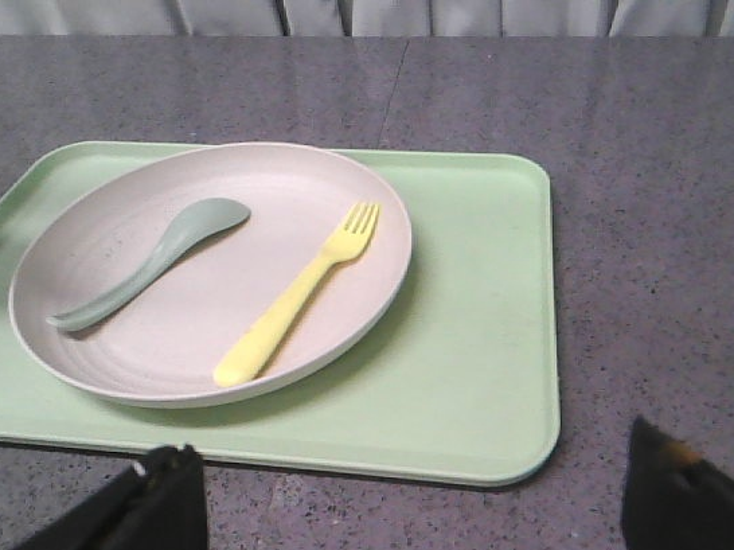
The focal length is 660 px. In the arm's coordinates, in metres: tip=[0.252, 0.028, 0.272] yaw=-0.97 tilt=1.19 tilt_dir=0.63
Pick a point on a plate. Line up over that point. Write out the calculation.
Plate: at (151, 357)
Going straight down, the gripper lands: below the image
Offset right in the image ≈ -0.151 m
Offset up in the image ≈ 0.186 m
Image right, in the arm's axes = (cos(yaw), sin(yaw)) = (cos(-0.97), sin(-0.97)) = (0.565, -0.825)
Image up, in the arm's axes = (-sin(yaw), cos(yaw)) = (0.825, 0.565)
Move = offset right × image right + offset up × image up = -0.151 × (0.565, -0.825) + 0.186 × (0.825, 0.565) = (0.068, 0.230) m
Target = tip + move = (0.252, 0.028) + (0.068, 0.230) = (0.320, 0.258) m
Distance to move = √(0.068² + 0.230²) = 0.240 m
Already lined up (within 0.02 m)? 0.240 ≥ 0.02, so no
